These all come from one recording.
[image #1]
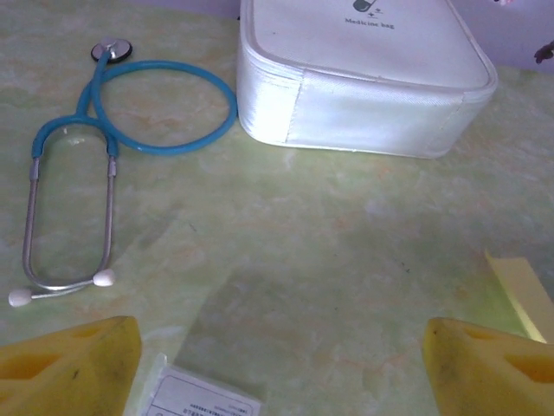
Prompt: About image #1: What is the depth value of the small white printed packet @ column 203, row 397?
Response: 212 mm.

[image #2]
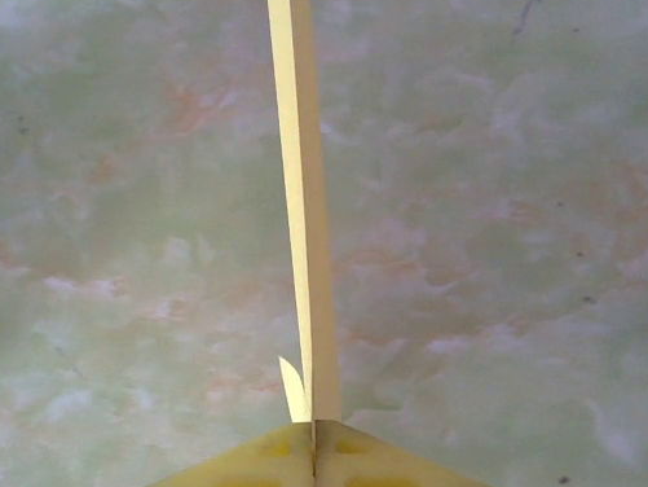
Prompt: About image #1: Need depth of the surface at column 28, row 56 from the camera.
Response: 371 mm.

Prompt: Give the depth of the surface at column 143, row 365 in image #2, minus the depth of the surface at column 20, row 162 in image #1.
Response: -77 mm.

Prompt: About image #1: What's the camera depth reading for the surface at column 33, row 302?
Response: 237 mm.

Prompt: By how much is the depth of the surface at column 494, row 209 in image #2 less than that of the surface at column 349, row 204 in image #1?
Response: 113 mm.

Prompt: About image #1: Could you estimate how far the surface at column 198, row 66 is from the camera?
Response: 410 mm.

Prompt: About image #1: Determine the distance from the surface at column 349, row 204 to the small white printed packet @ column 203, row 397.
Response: 208 mm.

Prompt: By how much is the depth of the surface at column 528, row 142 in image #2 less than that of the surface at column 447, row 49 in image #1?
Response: 117 mm.

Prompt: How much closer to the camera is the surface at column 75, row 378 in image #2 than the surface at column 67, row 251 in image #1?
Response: 36 mm.

